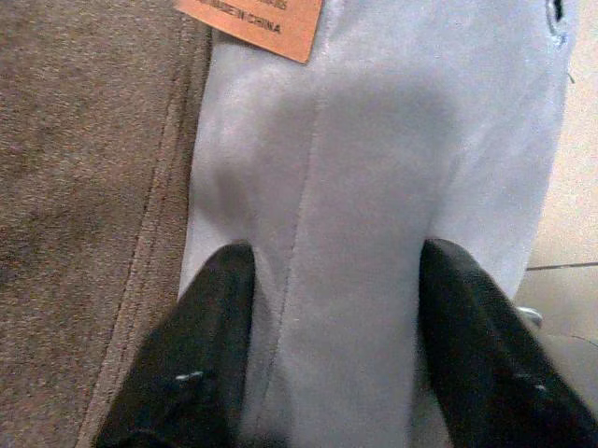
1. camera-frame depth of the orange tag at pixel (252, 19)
8.0 cm.
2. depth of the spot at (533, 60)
10.7 cm.
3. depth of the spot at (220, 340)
6.6 cm.
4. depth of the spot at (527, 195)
12.6 cm.
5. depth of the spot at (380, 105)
8.2 cm.
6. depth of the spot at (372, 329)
8.3 cm.
